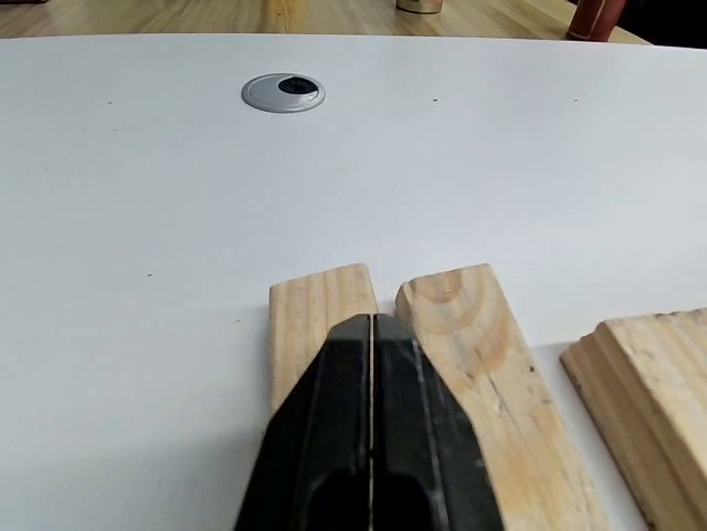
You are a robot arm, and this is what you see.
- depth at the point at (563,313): 14.6 cm
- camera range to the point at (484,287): 12.1 cm
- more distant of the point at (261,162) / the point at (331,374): the point at (261,162)
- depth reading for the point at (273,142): 21.0 cm
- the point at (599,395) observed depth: 11.7 cm
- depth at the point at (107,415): 11.0 cm
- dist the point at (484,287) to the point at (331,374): 7.4 cm
